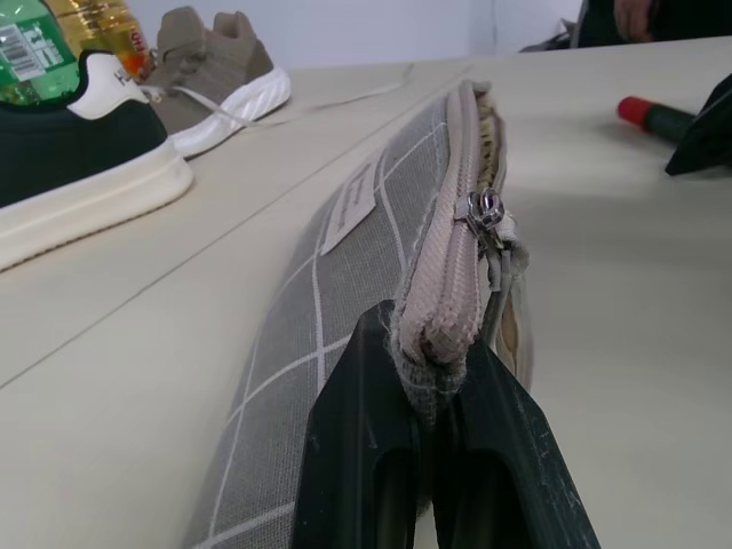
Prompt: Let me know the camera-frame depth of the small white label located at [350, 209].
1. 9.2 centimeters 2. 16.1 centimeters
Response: 2

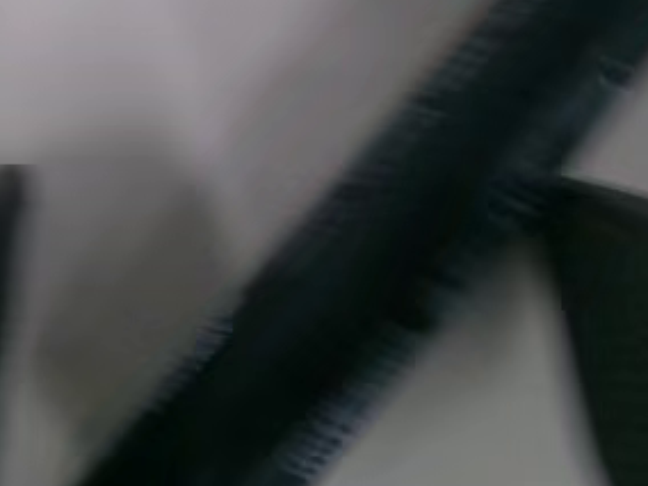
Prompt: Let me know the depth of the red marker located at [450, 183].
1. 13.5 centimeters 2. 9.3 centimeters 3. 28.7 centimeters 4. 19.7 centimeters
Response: 2

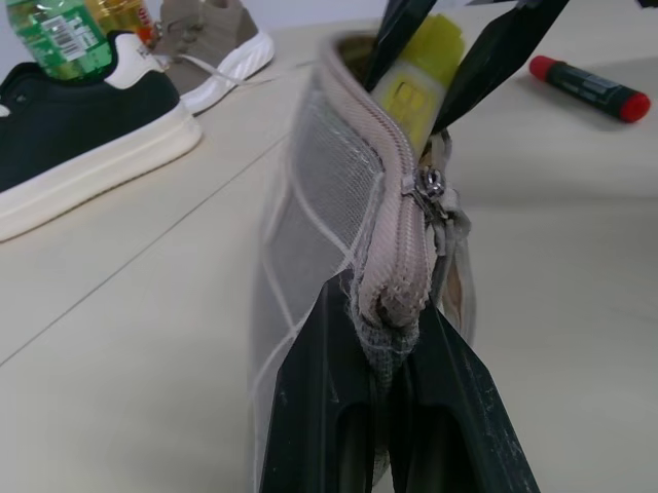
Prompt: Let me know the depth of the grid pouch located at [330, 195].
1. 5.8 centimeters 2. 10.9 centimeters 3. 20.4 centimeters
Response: 2

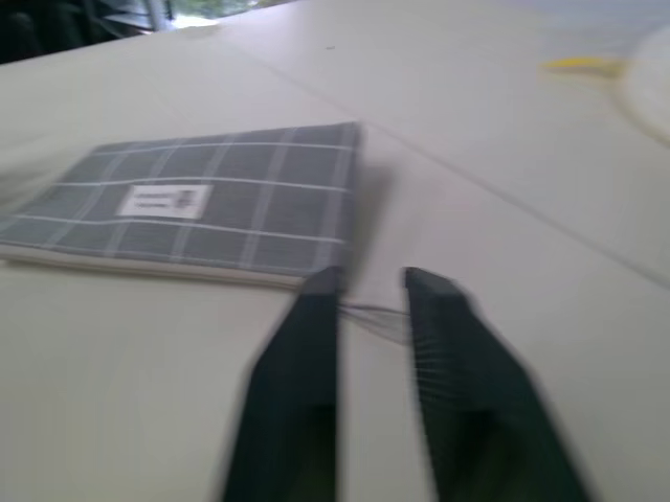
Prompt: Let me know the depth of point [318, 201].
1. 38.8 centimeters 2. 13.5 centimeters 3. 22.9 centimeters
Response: 3

